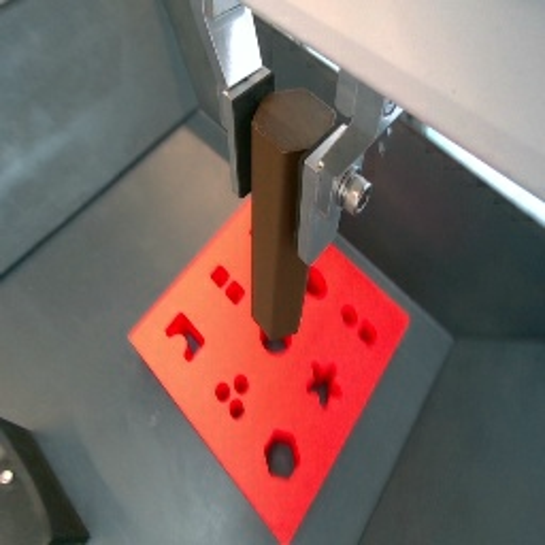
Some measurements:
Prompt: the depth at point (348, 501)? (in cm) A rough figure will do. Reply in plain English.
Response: The estimated depth of point (348, 501) from the camera is 36 centimetres.

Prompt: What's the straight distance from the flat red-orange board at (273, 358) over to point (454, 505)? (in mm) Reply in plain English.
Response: The flat red-orange board at (273, 358) and point (454, 505) are 201 millimetres apart.

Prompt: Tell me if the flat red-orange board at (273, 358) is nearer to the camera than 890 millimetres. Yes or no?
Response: Yes.

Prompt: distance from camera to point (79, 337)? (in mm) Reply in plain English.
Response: From the lens, point (79, 337) is about 421 millimetres away.

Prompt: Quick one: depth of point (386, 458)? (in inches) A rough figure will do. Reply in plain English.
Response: From the lens, point (386, 458) is about 15 inches away.

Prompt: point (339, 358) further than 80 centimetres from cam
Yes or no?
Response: No.

